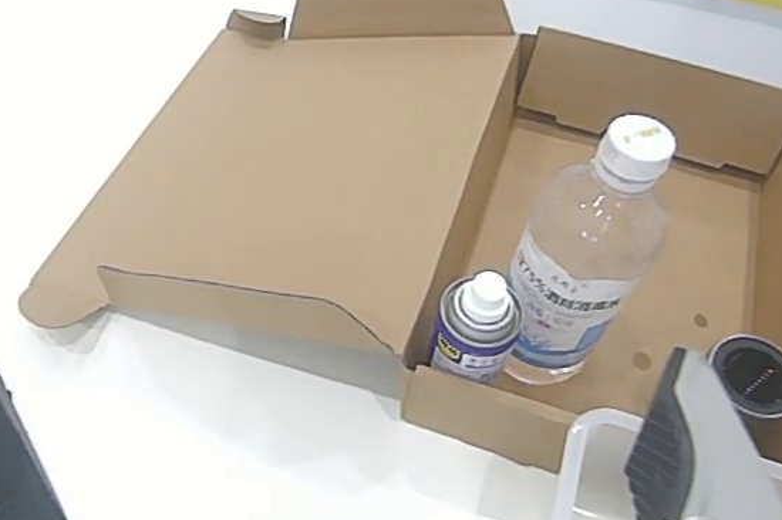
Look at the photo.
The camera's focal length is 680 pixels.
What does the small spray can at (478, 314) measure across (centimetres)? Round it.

Approx. 4 cm.

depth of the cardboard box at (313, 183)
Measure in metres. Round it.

Approx. 0.47 m.

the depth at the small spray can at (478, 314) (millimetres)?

Approx. 339 mm.

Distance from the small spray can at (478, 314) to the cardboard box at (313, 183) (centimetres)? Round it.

Approx. 18 cm.

